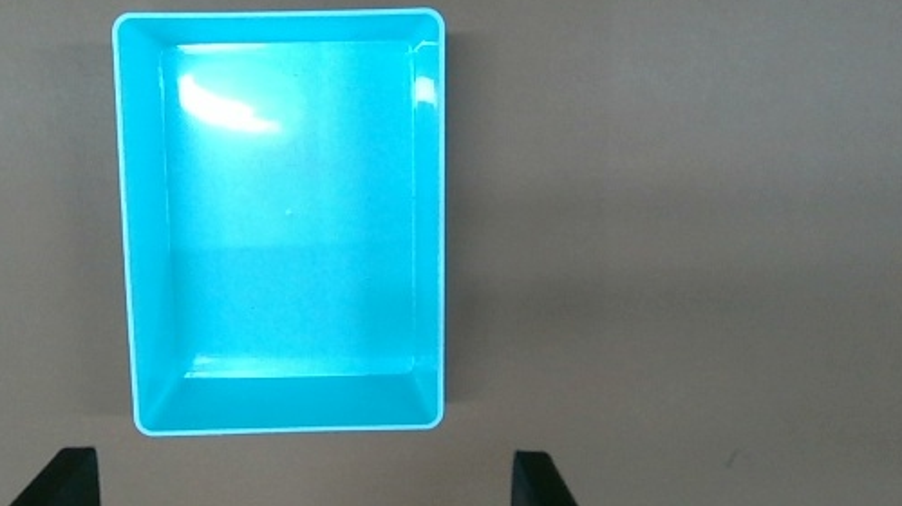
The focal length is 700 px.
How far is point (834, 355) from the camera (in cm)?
66.0
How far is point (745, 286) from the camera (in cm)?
64.8
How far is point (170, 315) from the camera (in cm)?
62.0
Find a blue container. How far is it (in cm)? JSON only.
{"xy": [136, 237], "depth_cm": 54.0}
